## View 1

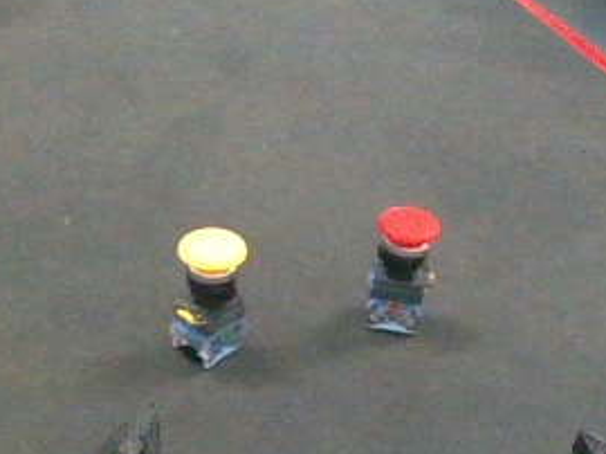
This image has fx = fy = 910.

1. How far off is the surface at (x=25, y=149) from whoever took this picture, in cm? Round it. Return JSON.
{"answer_cm": 79}
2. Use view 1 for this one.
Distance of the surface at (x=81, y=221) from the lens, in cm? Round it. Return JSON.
{"answer_cm": 69}
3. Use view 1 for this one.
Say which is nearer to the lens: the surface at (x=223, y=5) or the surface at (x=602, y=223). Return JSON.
{"answer": "surface at (x=602, y=223)"}
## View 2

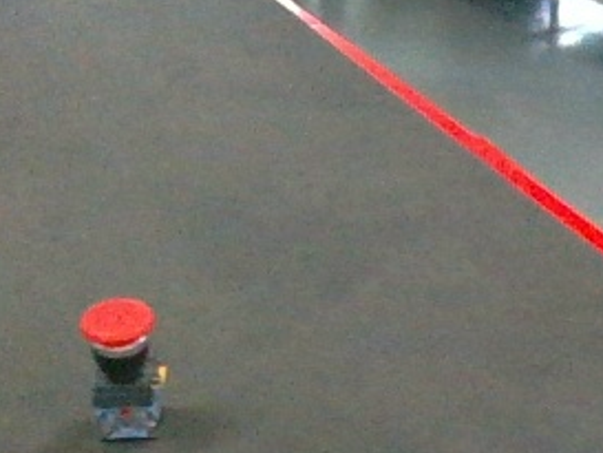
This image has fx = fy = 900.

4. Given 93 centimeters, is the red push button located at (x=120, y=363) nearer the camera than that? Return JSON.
{"answer": true}
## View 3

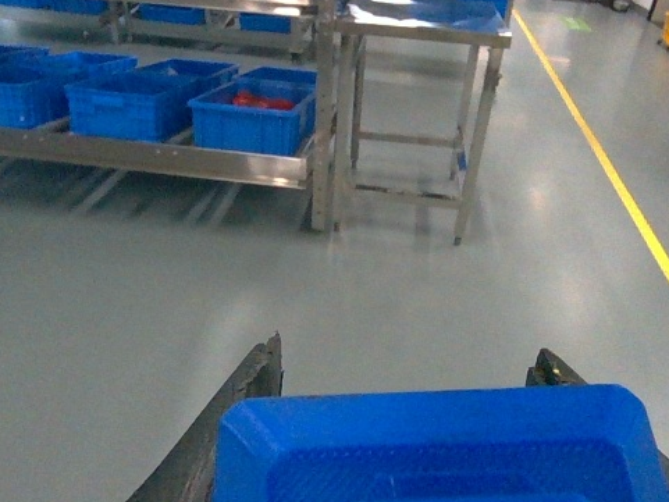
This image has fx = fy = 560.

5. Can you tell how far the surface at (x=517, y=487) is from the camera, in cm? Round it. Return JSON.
{"answer_cm": 6}
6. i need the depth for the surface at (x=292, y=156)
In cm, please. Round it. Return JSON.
{"answer_cm": 188}
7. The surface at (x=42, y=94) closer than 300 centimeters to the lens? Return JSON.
{"answer": true}
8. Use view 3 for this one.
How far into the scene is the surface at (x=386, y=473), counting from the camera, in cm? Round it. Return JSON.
{"answer_cm": 6}
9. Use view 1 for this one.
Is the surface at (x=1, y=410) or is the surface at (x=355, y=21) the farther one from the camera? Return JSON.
{"answer": "surface at (x=355, y=21)"}
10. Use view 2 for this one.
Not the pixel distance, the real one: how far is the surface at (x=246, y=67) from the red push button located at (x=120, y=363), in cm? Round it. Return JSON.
{"answer_cm": 69}
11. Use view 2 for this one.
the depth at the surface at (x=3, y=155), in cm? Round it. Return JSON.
{"answer_cm": 91}
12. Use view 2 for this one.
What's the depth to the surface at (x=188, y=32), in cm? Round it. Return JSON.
{"answer_cm": 126}
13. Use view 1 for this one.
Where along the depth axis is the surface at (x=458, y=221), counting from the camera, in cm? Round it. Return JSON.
{"answer_cm": 74}
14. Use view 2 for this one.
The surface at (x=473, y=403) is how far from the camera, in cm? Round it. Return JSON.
{"answer_cm": 56}
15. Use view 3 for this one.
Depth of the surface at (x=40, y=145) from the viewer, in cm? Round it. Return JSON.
{"answer_cm": 190}
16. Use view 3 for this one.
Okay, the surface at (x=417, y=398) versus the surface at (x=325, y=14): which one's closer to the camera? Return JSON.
{"answer": "surface at (x=417, y=398)"}
